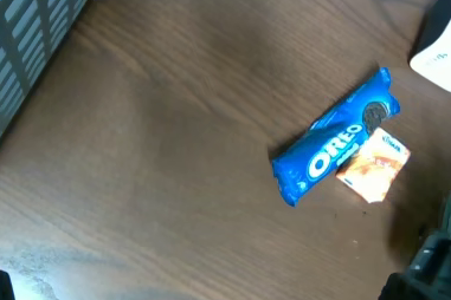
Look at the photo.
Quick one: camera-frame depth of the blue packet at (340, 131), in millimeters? 414
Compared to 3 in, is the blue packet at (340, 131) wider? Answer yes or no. No
